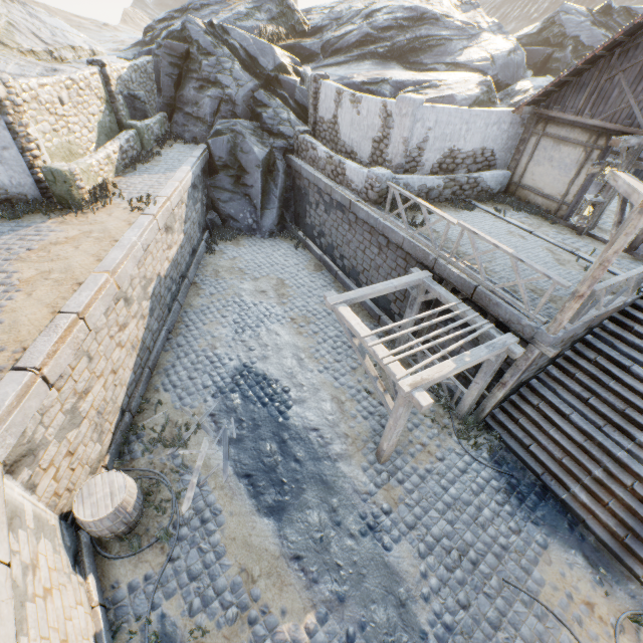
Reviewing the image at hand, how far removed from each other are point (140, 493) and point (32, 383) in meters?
3.07

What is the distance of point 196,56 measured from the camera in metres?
15.2

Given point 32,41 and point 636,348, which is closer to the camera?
point 636,348

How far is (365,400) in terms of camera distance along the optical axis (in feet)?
30.6

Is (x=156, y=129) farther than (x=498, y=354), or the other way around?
(x=156, y=129)

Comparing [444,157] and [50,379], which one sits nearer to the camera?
[50,379]

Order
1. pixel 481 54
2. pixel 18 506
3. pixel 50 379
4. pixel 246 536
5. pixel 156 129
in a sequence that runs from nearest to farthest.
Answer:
1. pixel 18 506
2. pixel 50 379
3. pixel 246 536
4. pixel 156 129
5. pixel 481 54

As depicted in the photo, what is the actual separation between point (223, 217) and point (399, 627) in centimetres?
1639

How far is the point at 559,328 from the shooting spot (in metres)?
6.81

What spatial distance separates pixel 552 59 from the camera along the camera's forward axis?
22.8 m

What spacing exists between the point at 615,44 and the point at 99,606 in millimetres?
17415

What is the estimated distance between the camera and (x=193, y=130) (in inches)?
630

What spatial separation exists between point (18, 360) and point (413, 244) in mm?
9486

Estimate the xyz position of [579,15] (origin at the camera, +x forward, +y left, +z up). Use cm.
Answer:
(2214, -1775, 2107)

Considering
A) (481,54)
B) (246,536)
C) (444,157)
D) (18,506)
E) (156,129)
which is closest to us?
(18,506)

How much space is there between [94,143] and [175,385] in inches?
398

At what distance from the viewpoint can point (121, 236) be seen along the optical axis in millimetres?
8898

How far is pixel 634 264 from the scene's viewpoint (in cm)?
963

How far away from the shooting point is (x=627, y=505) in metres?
6.99

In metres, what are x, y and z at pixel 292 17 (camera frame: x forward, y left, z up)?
(20.88, 1.86, 19.73)

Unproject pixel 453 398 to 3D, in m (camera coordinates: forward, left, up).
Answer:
(9.09, -3.73, -2.17)

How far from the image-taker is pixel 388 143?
11.3 metres

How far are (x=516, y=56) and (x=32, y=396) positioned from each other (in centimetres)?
2893
